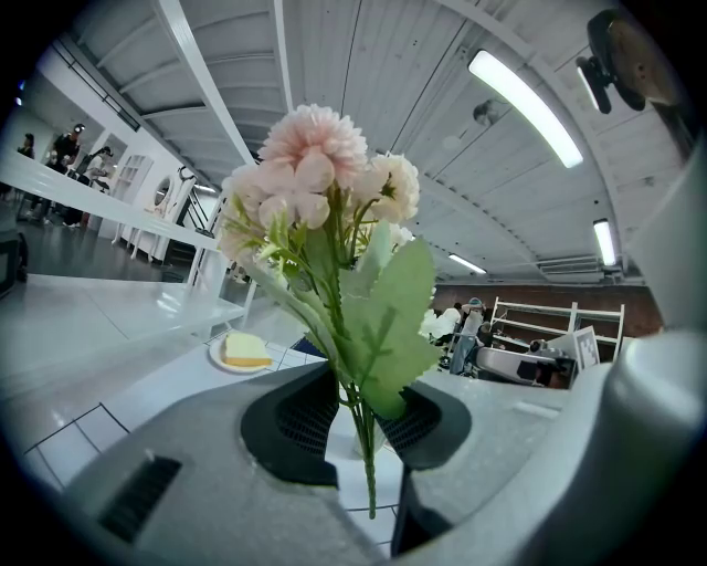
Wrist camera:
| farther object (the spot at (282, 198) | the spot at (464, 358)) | spot at (464, 358) |
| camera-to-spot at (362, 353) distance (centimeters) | 7.3 |
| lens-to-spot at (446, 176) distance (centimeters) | 198.1 |
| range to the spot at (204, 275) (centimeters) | 119.7 |
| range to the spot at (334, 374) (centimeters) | 9.3 |
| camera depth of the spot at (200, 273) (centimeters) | 115.8 |
